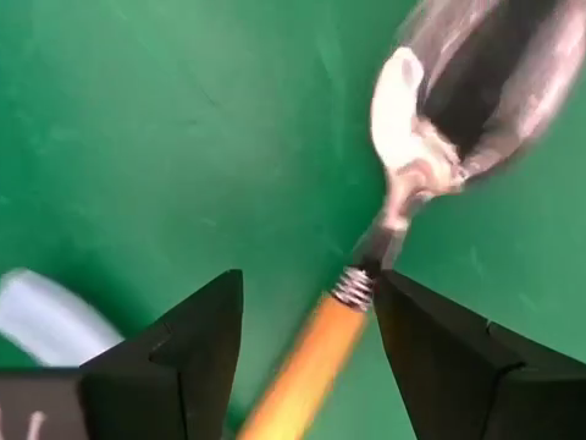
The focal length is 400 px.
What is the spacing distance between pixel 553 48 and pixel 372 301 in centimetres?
7.6

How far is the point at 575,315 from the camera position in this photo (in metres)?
0.112

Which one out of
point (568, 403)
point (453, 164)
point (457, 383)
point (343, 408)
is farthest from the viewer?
point (343, 408)

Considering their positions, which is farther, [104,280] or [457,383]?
[104,280]

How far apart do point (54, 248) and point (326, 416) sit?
0.329ft

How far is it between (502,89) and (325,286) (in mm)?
68

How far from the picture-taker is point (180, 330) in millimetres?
70

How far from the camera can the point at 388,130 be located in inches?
3.98

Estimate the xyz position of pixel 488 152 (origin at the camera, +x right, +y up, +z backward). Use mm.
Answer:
(49, 17, -101)

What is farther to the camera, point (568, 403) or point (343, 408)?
point (343, 408)

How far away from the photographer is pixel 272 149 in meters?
0.110

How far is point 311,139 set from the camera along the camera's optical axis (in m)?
0.109

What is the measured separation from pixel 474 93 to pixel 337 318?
6.8cm

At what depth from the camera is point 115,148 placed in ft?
0.372

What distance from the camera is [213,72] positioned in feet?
0.352

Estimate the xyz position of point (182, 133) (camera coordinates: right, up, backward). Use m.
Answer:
(-0.031, 0.024, -0.111)

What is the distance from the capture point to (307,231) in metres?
0.113

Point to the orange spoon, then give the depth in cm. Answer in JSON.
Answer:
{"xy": [305, 368], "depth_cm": 11.4}
